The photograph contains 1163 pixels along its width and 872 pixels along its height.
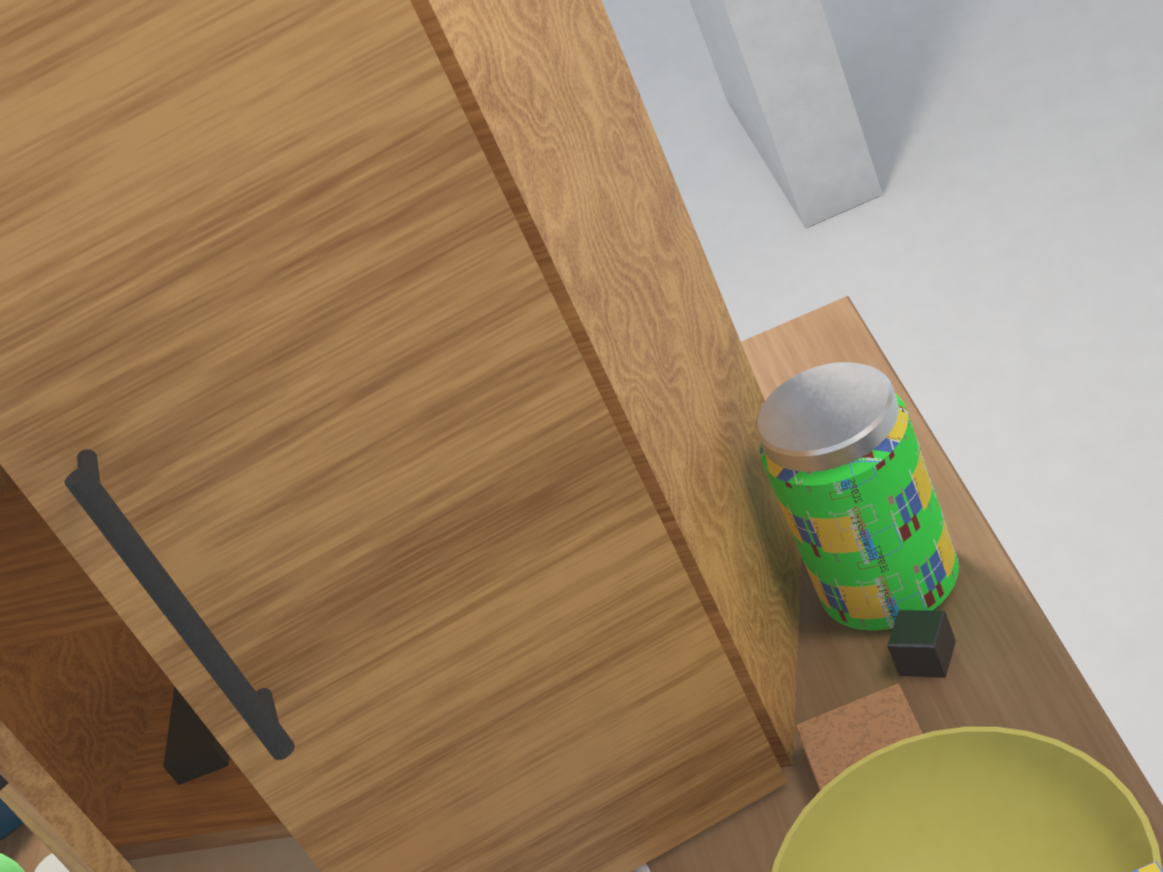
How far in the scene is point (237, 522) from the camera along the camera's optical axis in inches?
26.77

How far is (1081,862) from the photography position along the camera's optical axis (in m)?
0.747

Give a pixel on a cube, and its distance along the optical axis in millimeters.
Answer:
(922,643), 869 millimeters

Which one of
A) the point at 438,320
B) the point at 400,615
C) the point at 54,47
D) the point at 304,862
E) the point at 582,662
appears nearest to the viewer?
the point at 54,47

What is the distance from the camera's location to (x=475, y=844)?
81.1 centimetres

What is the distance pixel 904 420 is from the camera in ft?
2.839

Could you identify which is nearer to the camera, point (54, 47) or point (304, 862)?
point (54, 47)

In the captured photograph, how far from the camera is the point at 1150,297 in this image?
8.408 ft

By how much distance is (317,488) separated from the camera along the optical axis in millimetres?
684

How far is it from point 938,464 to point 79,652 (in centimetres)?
57.1

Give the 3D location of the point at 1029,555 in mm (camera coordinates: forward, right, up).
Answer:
(2236, 628, -168)

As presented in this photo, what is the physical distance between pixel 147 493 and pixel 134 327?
0.076 m

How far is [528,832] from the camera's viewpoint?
0.819m

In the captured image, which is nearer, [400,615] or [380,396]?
[380,396]

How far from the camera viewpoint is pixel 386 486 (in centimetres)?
69.5

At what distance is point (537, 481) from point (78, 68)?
0.265 m

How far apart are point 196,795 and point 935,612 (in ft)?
1.583

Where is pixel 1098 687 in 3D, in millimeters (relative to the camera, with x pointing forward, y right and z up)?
(2019, 654, -318)
